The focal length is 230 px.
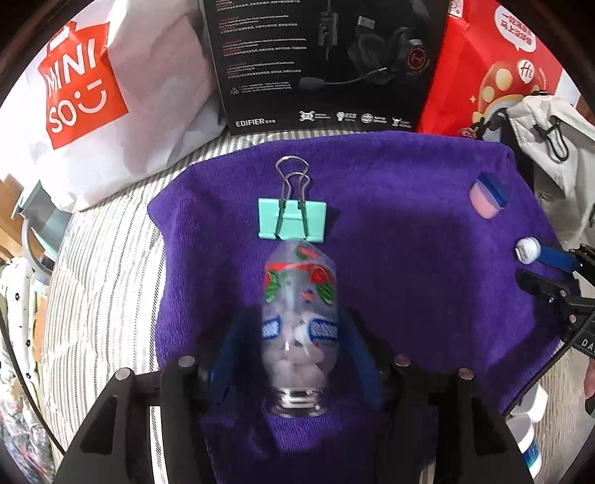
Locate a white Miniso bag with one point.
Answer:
[93, 96]

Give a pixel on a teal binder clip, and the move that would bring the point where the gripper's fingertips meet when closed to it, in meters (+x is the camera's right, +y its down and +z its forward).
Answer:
(292, 217), offset (-0.001, -0.059, 0.006)

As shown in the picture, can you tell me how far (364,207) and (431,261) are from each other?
0.062 meters

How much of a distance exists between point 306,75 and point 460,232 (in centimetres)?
18.7

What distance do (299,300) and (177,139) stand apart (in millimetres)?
180

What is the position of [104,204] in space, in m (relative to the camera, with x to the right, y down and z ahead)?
(-0.211, -0.060, 0.184)

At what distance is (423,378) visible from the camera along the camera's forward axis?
6.3cm

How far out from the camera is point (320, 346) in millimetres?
89

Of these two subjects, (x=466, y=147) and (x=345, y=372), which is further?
(x=466, y=147)

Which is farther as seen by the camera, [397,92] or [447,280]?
[397,92]

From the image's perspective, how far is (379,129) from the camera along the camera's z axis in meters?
0.207

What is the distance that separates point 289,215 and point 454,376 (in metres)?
0.120

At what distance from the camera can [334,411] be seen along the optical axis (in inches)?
4.00

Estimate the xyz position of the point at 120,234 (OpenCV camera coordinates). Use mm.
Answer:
(-158, -21, 163)

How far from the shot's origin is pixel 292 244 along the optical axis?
0.349 ft

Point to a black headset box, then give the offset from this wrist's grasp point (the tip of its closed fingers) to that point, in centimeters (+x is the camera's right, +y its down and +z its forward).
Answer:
(323,62), offset (2.6, -20.3, 1.1)

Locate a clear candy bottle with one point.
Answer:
(299, 312)

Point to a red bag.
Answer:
(494, 75)

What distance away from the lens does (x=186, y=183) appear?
0.133 metres

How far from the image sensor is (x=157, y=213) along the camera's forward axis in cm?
13.2

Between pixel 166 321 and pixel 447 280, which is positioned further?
pixel 447 280

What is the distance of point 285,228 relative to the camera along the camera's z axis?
0.464 feet

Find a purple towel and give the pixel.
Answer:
(401,231)
